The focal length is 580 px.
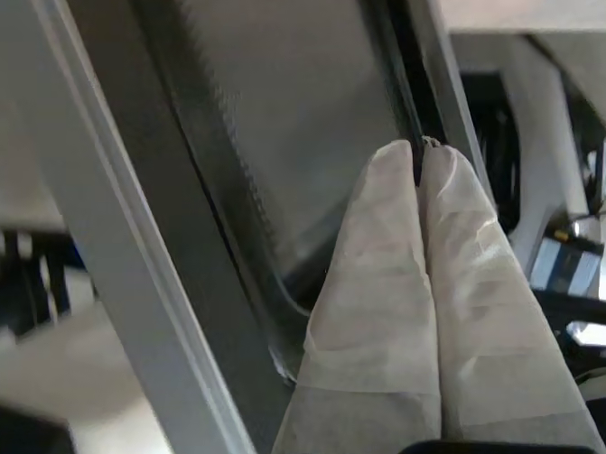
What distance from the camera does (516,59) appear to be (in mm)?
822

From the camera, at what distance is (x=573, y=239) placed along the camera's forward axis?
859 millimetres

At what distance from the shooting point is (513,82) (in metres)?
0.839

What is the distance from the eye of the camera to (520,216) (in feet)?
2.984

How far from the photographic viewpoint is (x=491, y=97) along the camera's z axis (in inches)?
33.84

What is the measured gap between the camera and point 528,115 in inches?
33.56

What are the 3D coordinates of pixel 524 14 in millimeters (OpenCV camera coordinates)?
(133, -127, 331)

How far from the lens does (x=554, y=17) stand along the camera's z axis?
0.324 m

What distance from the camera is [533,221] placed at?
899mm

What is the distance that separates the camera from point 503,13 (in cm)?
33.6

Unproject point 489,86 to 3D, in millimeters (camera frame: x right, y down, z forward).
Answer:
(283, -213, 848)
